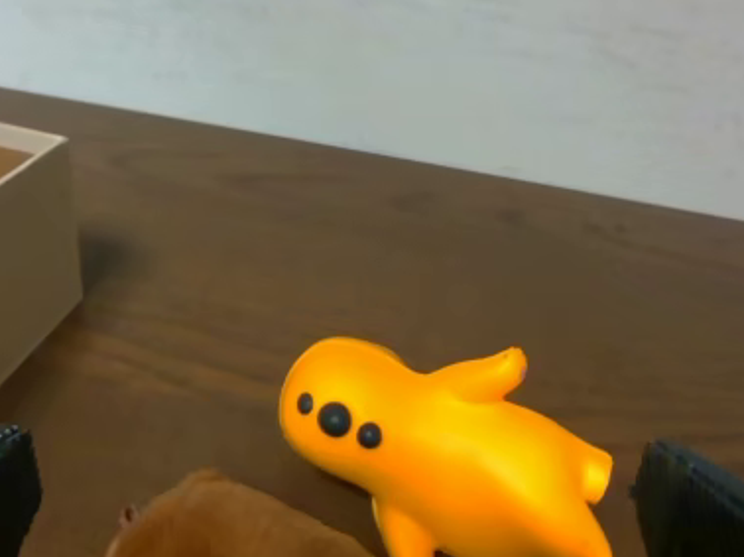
Which direction, as seen by the camera, would carry the brown soft toy near (221, 548) away from the orange toy near (479, 475) rather than toward it: left or right?
[1] left [2] right
1
If the brown soft toy near (221, 548) tows the orange toy near (479, 475) behind it, which way is the pair heading in the image, left or right?
[1] right [2] left
2
